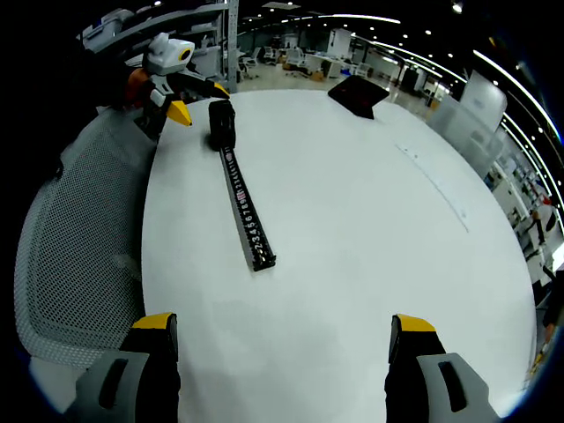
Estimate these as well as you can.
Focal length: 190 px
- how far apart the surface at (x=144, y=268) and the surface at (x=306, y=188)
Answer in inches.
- 9.7 inches
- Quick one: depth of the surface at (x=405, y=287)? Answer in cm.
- 19.4 centimetres
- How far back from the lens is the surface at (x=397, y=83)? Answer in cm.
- 327.0 centimetres
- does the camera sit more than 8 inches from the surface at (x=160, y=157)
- Yes
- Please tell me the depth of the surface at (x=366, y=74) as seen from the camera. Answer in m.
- 3.357 metres
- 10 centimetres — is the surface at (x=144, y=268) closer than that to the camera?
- No
